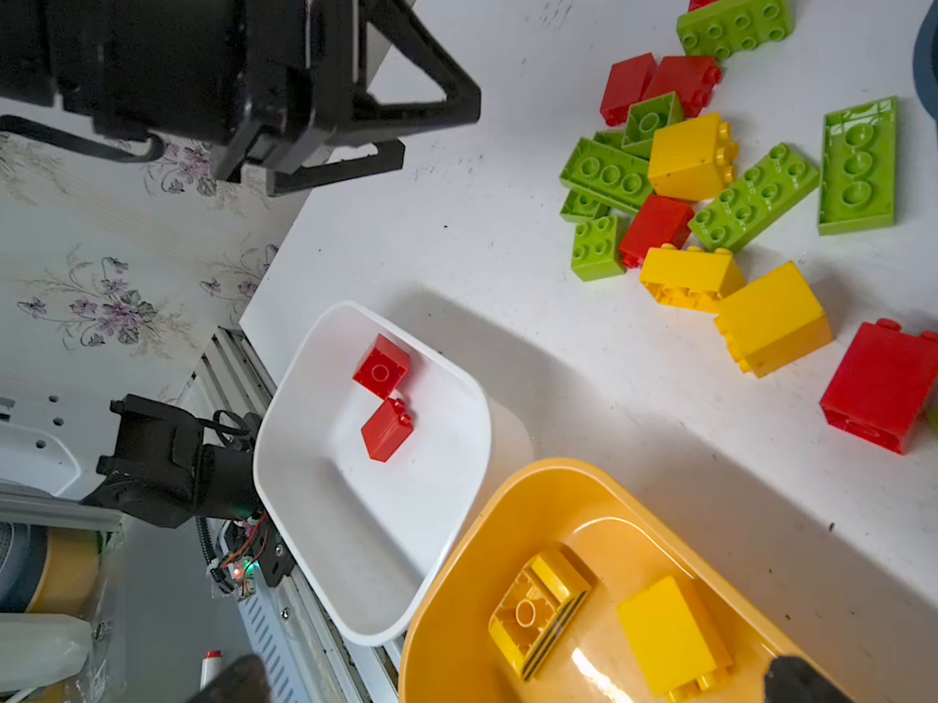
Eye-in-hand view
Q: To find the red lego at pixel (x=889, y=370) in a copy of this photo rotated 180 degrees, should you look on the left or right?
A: left
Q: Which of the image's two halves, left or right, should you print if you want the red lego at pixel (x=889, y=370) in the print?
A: right
